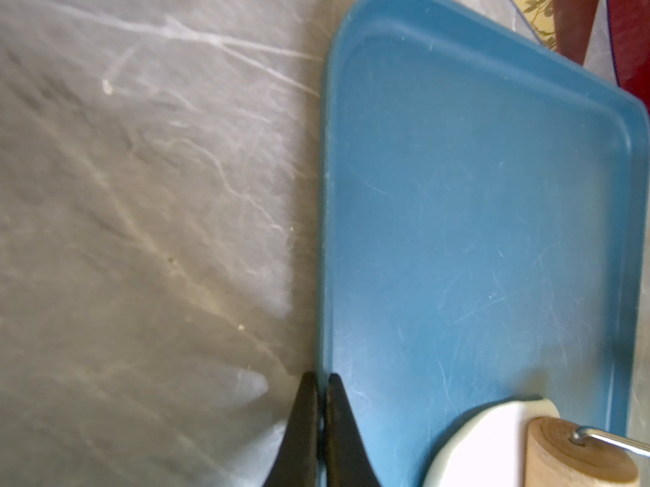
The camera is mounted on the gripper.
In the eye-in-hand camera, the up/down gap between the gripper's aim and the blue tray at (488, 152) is 6cm up.
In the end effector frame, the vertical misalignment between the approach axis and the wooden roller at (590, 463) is 7cm down.
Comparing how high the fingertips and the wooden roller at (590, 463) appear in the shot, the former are higher.
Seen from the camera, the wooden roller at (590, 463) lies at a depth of 13cm.
